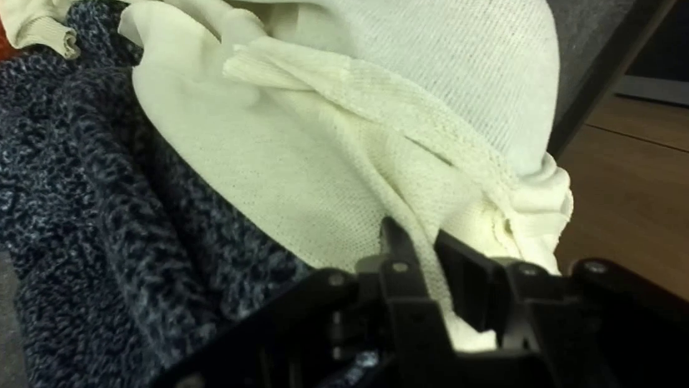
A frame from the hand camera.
Depth to the surface at <401, 366>, please. [centimetres]
Answer: about 8.4 centimeters
Which has the larger depth value, the surface at <238, 16> or the surface at <479, 213>?
Answer: the surface at <238, 16>
So how much further back is the surface at <498, 105> than the surface at <339, 358>, then? [centimetres]
Answer: about 8.9 centimeters
Length of the straight line joining the surface at <238, 16> and the surface at <511, 372>? [centimetres]
Answer: about 30.3 centimeters
please estimate depth for the surface at <343, 136>
[centimetres]
Answer: about 20.3 centimeters
